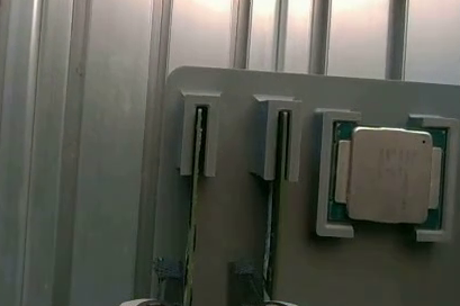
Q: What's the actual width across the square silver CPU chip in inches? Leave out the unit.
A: 1.5
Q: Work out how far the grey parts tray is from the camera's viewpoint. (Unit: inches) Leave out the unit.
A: 8.5
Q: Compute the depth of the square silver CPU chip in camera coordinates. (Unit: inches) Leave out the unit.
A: 7.9
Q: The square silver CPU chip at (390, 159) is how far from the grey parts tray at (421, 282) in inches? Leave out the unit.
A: 2.7
